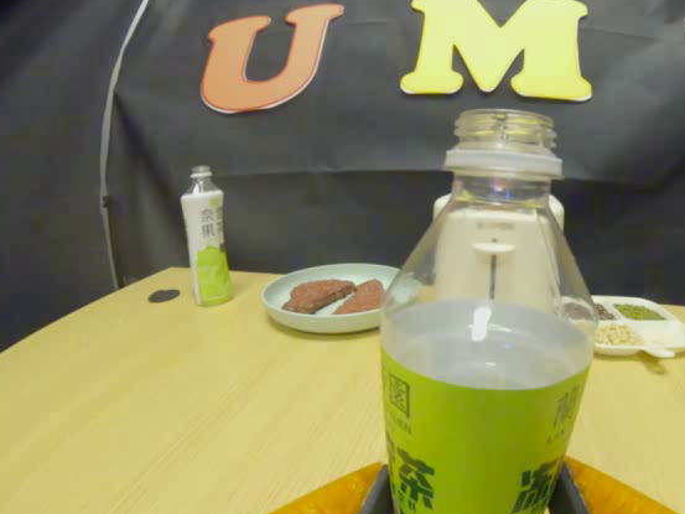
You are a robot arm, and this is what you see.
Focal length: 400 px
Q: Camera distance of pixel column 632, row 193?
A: 53.5 cm.
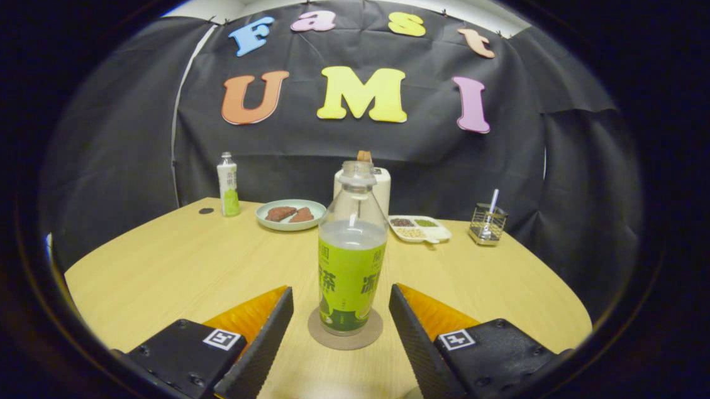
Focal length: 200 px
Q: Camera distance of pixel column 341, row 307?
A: 16.3 cm.
